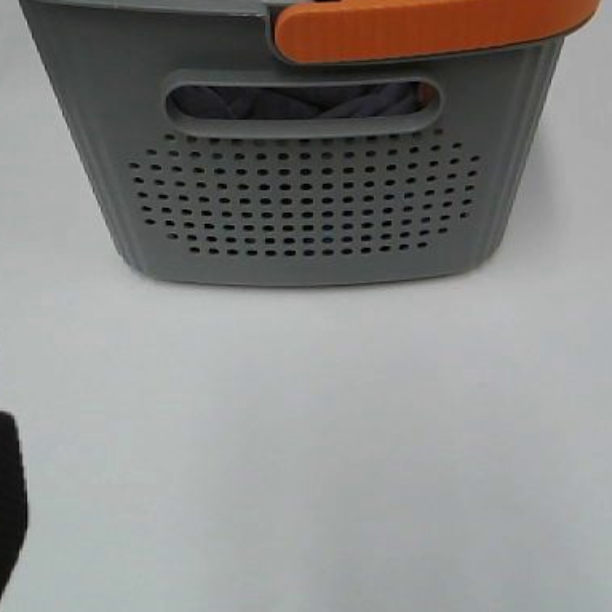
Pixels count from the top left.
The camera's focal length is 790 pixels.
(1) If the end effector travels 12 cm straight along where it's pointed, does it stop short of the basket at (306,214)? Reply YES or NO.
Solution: YES.
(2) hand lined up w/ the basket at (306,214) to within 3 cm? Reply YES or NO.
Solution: NO.
